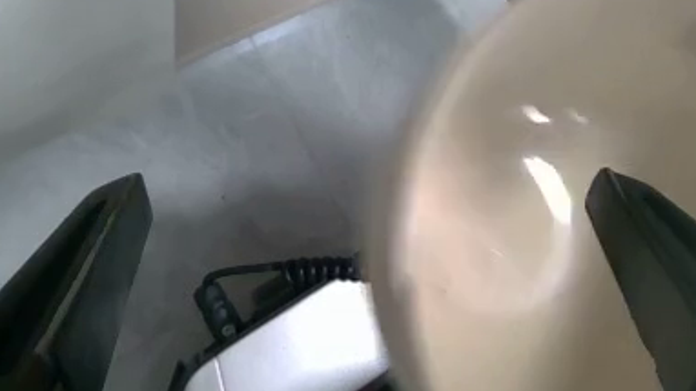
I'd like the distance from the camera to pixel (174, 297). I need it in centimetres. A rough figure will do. About 67 centimetres
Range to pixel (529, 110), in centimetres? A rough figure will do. About 19 centimetres
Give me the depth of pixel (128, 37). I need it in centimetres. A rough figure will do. About 42 centimetres
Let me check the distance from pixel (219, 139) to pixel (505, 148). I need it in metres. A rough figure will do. About 0.54 metres
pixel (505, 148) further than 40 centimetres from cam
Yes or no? No
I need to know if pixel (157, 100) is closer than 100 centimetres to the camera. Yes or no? Yes
